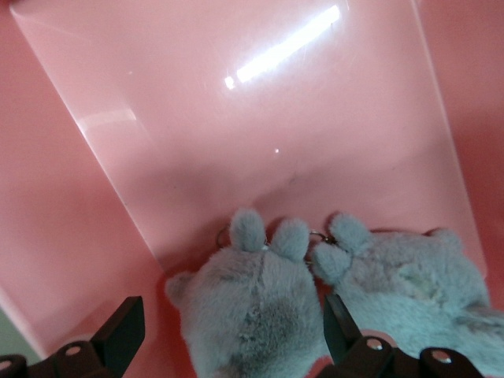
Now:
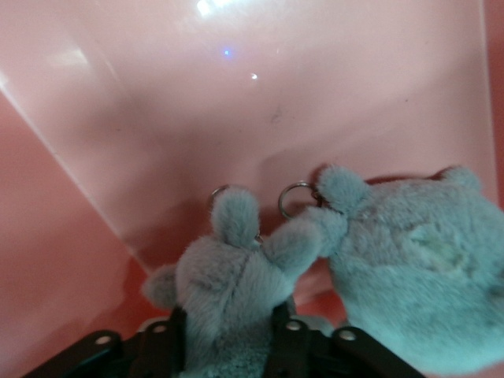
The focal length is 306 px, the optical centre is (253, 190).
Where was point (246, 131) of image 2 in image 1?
[266, 189]
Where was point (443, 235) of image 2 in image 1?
[423, 273]
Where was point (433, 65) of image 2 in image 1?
[411, 142]
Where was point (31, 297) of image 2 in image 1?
[98, 310]
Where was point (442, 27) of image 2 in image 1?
[414, 116]
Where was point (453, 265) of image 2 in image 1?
[430, 297]
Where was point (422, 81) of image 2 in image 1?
[403, 154]
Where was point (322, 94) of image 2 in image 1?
[325, 162]
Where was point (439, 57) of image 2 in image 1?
[415, 137]
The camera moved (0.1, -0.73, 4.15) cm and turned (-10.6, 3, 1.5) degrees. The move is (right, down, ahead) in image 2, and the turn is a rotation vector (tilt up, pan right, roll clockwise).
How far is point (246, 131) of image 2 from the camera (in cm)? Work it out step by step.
Same point in image 1: (266, 189)
Lens distortion: small
Without the rotation = (266, 189) rotated by (10.6, -3, -1.5) degrees = (249, 132)
Shift in x = 249 − 246 = 3 px, too small to triangulate
Depth ≈ 15.8 cm
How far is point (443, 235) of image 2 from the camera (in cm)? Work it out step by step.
Same point in image 1: (423, 273)
Lens distortion: small
Without the rotation = (423, 273) rotated by (10.6, -3, -1.5) degrees = (399, 209)
Shift in x = 399 − 443 = -44 px
Pixels from centre = 399 − 253 = 146 px
Depth = (focal length × move right − pixels from centre × move ahead) ÷ shift = (306 × 0.1 − 146 × 4.15) ÷ (-44) = (30.6 − 605.9) ÷ (-44) = -575.3 ÷ (-44) = 13.1 cm
